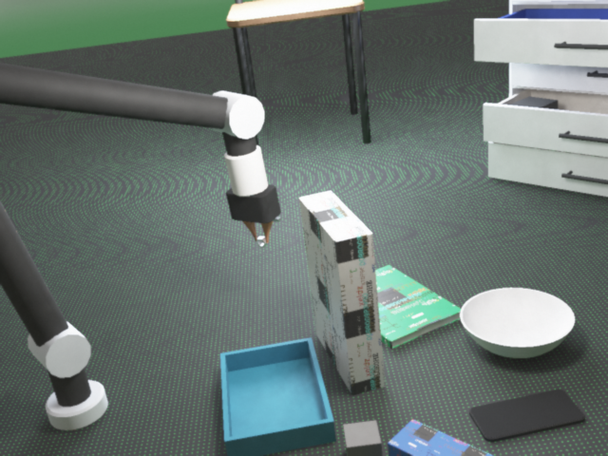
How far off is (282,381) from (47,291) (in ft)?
1.376

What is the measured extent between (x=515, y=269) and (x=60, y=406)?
3.071 feet

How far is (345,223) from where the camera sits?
1112 mm

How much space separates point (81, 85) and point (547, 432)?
864 millimetres

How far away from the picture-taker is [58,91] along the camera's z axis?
103.1 cm

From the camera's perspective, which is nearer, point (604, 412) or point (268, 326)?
point (604, 412)

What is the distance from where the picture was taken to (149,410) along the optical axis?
1202mm

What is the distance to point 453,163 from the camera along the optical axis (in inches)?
83.24

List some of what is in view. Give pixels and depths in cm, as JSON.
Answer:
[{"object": "phone", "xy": [525, 415], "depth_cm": 107.1}, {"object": "box", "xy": [344, 290], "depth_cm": 109.3}, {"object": "block", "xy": [362, 439], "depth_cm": 100.5}, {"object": "tray", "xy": [275, 399], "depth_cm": 118.6}]

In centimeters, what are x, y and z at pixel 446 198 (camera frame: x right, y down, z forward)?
(38.2, -8.0, 188.5)

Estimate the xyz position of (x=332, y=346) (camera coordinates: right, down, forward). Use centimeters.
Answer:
(5.1, 20.7, 123.6)

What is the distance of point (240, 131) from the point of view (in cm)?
124.2

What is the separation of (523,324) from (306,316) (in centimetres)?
41.8

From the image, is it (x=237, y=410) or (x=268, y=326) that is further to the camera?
(x=268, y=326)

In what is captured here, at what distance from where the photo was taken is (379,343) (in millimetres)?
1150

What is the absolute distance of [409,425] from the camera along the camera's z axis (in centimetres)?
97.6

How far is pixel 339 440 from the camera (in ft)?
3.547

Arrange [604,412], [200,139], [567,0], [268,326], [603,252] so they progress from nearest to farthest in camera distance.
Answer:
[604,412] → [268,326] → [603,252] → [567,0] → [200,139]
